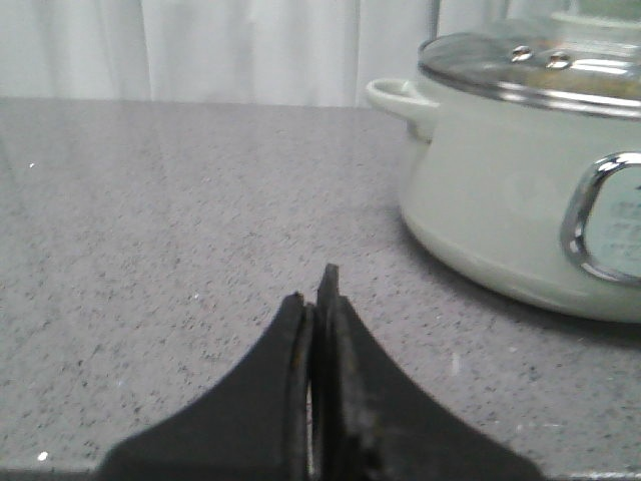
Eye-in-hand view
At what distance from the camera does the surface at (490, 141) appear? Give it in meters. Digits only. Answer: 0.274
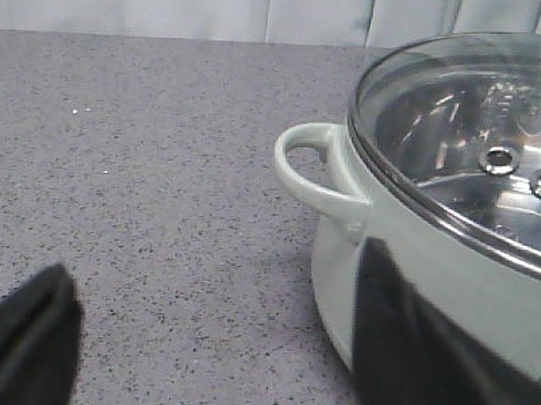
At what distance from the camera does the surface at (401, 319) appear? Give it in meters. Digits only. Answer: 0.101
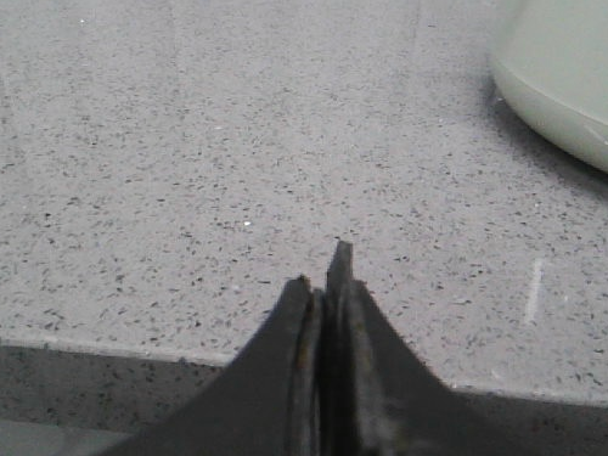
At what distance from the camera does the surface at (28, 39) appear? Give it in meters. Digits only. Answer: 0.395
